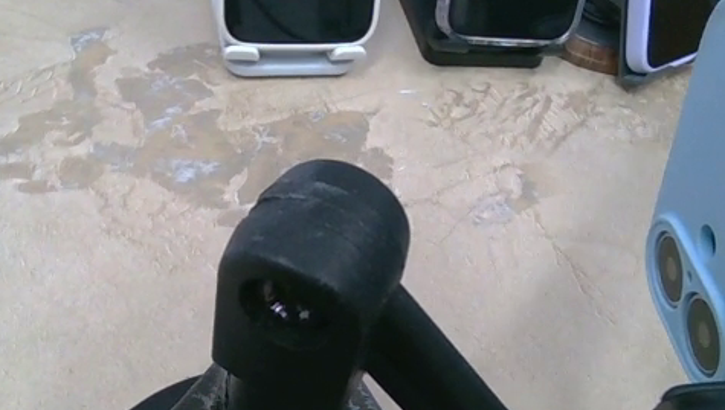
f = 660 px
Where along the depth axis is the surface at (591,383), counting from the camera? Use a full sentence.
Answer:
The camera sees the surface at (591,383) at a depth of 243 millimeters.
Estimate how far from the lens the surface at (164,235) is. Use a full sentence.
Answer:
The distance between the lens and the surface at (164,235) is 250 millimeters.
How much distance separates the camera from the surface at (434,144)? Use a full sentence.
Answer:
Relative to the camera, the surface at (434,144) sits at a depth of 316 millimeters.
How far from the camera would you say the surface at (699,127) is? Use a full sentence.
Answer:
The surface at (699,127) is at a depth of 117 millimeters.
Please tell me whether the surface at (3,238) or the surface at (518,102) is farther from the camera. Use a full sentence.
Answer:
Of the surface at (3,238) and the surface at (518,102), the one with the larger depth is the surface at (518,102).
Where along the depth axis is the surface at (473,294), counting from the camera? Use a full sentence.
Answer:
The camera depth at the surface at (473,294) is 260 millimeters.
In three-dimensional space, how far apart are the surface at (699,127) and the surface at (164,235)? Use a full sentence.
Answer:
Between the surface at (699,127) and the surface at (164,235), the distance is 191 millimeters.
